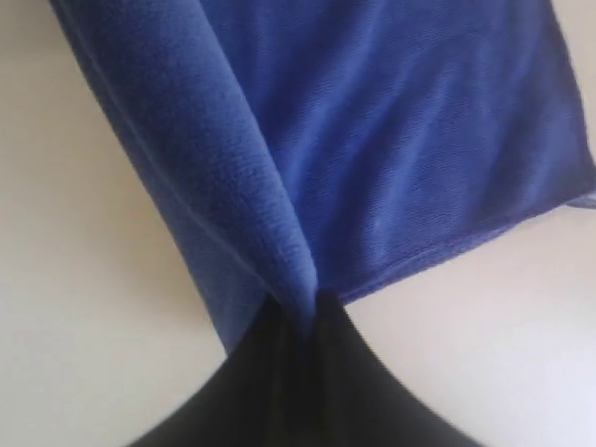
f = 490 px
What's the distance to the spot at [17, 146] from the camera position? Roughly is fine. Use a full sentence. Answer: Measured from the camera, the spot at [17, 146] is 191 mm away.
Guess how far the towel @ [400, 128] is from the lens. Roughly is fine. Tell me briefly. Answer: The scene depth at the towel @ [400, 128] is 228 mm.
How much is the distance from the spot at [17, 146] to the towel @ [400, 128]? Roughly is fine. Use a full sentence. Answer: The 3D distance between the spot at [17, 146] and the towel @ [400, 128] comes to 161 mm.
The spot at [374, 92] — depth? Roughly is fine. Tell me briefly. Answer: The spot at [374, 92] sits 227 mm from the camera.
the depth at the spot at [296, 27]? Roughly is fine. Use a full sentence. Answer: From where the picture was taken, the spot at [296, 27] is about 217 mm away.
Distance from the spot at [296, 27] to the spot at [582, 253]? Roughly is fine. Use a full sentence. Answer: A string stretched from the spot at [582, 253] to the spot at [296, 27] would measure 193 mm.
